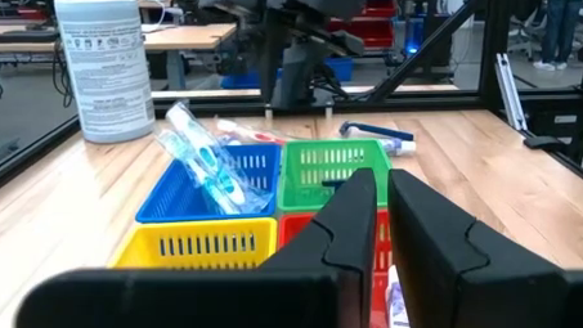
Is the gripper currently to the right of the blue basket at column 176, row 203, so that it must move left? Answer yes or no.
yes
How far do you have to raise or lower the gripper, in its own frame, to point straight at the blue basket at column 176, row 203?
down by 6.2 inches
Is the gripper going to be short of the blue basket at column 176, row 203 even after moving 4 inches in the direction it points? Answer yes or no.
yes
